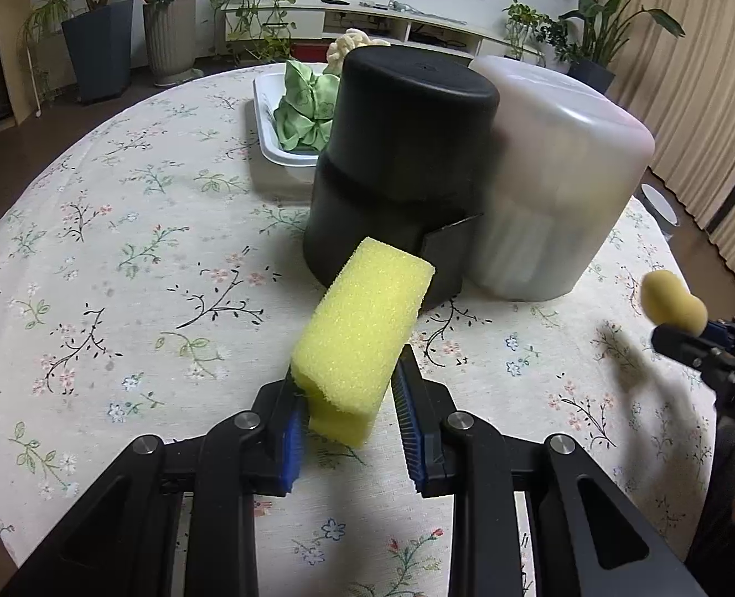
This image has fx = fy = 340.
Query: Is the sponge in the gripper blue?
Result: No, it is not.
Query: What is the depth value of the round floral tabletop at (94, 270)? (in centimeters) Number only.
Result: 15.4
Query: From the camera, how far is the green cloth at (308, 112)? (in centimeters) Number only.
Result: 21.8
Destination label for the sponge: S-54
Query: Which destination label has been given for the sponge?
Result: The destination label given for the sponge is S-54.
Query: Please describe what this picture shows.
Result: A black gripper holds a yellow sponge above a table with a floral covering, on which stand a black container, a frosted plastic container and a white tray holding a green item.
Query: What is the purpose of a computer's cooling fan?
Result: A cooling fan moves air through the computer to carry heat away from its components.
Query: Can you tell if the surface at (342, 148) is closer to the camera than the yellow block sponge at (363, 325)? Yes or no?
Result: No
Query: Is the surface at (335, 186) out past 7.9 cm from the camera? Yes or no?
Result: Yes
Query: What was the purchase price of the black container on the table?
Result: The price of the black container cannot be determined from the photo.
